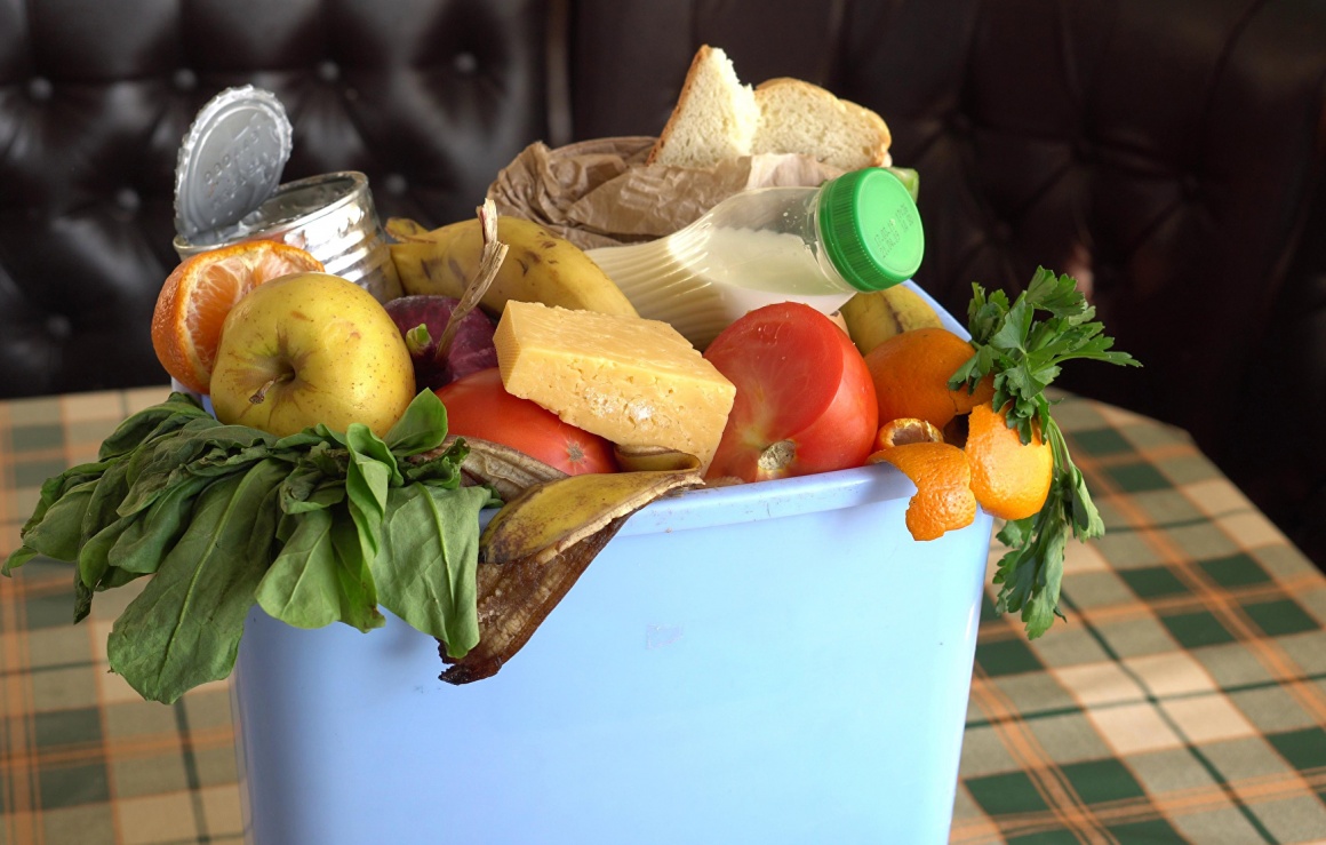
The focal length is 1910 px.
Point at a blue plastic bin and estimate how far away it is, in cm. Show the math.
Pixel: (653, 693)
Opposite edges: (245, 767), (976, 629)
Size in pixels = √((976 − 245)² + (767 − 629)²) = 744 px
Physical size ≈ 25.3 cm
Distance = focal length × physical size ÷ size in pixels = 1910 × 25.3 ÷ 744 = 65.0 cm
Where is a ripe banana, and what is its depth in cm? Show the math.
Pixel: (516, 274)
Opposite edges: (391, 246), (632, 307)
Size in pixels = √((632 − 391)² + (307 − 246)²) = 249 px
Physical size ≈ 9.9 cm
Distance = focal length × physical size ÷ size in pixels = 1910 × 9.9 ÷ 249 = 75.9 cm
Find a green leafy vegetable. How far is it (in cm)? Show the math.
Pixel: (1029, 411)
Opposite edges: (1037, 270), (1043, 632)
Size in pixels = √((1043 − 1037)² + (632 − 270)²) = 362 px
Physical size ≈ 13.0 cm
Distance = focal length × physical size ÷ size in pixels = 1910 × 13.0 ÷ 362 = 68.6 cm
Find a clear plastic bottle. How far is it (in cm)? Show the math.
Pixel: (772, 253)
Opposite edges: (621, 287), (918, 217)
Size in pixels = √((918 − 621)² + (287 − 217)²) = 305 px
Physical size ≈ 12.1 cm
Distance = focal length × physical size ÷ size in pixels = 1910 × 12.1 ÷ 305 = 75.8 cm
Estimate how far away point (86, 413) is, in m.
1.11
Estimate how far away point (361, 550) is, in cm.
59.4
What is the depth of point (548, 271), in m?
0.75
